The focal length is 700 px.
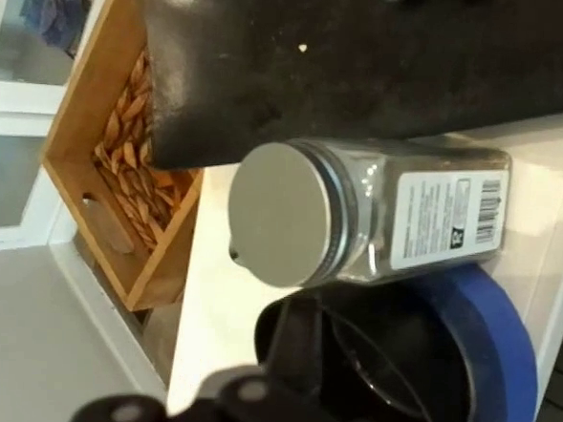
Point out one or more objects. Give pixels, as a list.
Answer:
- clear jar (368, 215)

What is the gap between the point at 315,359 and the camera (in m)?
0.13

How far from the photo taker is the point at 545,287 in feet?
0.83

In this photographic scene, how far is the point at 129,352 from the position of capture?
224.4cm

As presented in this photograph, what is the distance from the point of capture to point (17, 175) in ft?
7.50

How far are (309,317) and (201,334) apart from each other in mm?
273

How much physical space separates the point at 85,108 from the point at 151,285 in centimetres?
19.1

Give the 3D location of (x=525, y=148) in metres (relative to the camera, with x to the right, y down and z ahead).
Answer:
(0.091, -0.024, 0.254)

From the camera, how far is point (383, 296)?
0.838 ft

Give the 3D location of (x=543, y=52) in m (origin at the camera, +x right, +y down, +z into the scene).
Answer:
(0.088, -0.053, 0.229)

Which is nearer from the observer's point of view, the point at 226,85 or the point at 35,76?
the point at 226,85

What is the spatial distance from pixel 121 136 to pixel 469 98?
527mm

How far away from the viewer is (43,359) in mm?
2102

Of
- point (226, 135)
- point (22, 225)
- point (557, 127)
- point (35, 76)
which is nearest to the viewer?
point (557, 127)

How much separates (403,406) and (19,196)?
7.358 feet

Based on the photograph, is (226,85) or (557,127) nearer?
(557,127)

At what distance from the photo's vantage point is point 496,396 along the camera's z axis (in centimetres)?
24.3

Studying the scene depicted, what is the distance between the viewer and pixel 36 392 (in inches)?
78.75
